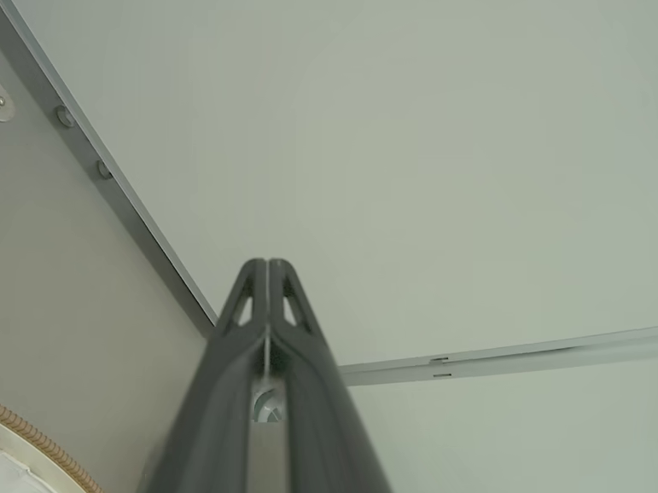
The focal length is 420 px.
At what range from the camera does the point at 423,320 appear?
791 mm

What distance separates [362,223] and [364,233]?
1.8 centimetres

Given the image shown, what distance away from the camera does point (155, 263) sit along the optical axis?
786 millimetres

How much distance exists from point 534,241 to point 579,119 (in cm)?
18.7

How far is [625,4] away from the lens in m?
0.475

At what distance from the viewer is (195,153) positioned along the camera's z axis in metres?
0.597

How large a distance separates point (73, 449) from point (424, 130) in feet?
2.095

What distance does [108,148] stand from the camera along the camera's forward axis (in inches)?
23.41

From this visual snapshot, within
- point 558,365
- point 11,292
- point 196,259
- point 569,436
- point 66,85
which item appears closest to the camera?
point 11,292

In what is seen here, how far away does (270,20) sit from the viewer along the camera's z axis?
1.615 ft

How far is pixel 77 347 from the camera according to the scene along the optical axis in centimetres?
55.6

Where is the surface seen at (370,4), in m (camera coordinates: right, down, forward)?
(0.047, -0.274, 0.483)

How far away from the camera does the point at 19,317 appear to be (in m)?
0.474

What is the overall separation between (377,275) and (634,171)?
366 mm

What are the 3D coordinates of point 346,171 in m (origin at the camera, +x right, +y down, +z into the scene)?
(0.025, -0.107, 0.612)

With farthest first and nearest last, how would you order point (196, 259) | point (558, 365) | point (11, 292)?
point (558, 365), point (196, 259), point (11, 292)

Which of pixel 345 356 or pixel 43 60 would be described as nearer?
pixel 43 60

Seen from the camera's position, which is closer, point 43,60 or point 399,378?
point 43,60

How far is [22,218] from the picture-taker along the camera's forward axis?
1.671 feet

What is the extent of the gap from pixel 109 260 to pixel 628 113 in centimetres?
75.2

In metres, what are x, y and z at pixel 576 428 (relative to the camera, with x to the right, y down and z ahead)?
(0.517, 0.384, 0.954)

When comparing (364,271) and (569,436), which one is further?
(569,436)

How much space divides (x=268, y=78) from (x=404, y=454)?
3.125ft
